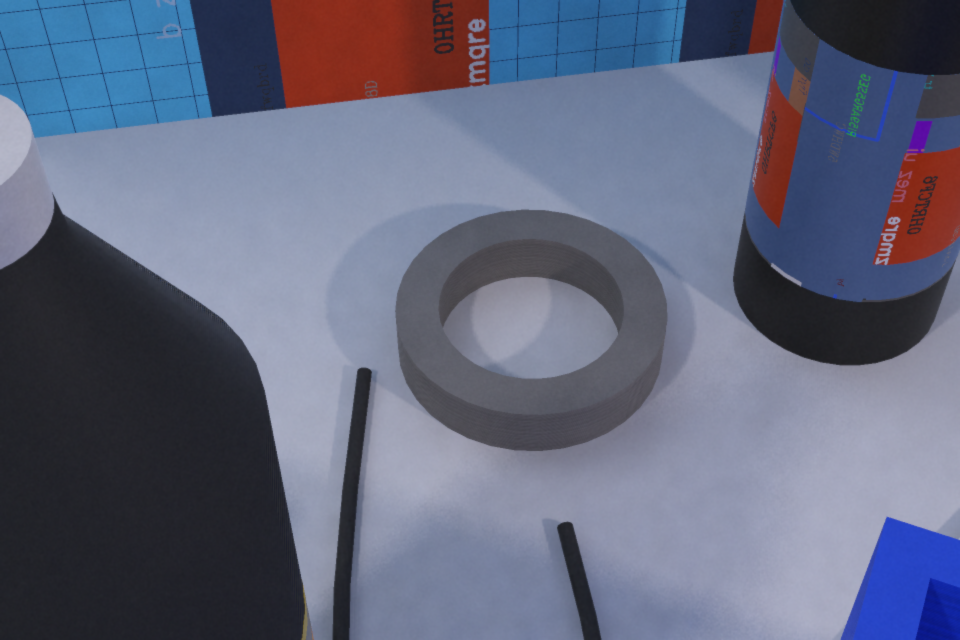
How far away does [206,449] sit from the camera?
276 millimetres

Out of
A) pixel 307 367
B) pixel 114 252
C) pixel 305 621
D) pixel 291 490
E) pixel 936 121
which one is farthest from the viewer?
pixel 307 367

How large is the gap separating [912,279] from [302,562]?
26.0 cm

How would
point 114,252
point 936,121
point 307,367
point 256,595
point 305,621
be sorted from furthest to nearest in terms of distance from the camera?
point 307,367 > point 936,121 > point 305,621 > point 256,595 > point 114,252

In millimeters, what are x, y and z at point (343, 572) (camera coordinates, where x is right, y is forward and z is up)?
(-50, 532, -93)

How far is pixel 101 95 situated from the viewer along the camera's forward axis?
684 mm

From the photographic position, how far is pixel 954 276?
0.634 meters

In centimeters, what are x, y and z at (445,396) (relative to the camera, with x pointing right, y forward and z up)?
(-1.4, 56.7, -3.0)

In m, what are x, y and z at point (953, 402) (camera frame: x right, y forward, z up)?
(0.193, 0.589, -0.034)

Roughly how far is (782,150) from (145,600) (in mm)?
345

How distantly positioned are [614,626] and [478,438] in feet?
0.315

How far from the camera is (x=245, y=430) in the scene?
11.31 inches

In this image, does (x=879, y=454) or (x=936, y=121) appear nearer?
(x=936, y=121)

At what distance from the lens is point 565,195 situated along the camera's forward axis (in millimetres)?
668

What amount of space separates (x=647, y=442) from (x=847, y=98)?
0.158 metres

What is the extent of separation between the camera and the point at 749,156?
68.5 cm

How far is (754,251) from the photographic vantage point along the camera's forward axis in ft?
1.947

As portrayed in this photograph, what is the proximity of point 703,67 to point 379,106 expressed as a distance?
0.538 ft

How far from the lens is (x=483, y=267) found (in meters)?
0.623

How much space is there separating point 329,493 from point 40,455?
311 millimetres

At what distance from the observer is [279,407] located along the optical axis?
590 millimetres

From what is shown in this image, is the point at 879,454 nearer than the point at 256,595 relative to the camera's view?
No

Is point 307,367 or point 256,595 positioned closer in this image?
point 256,595
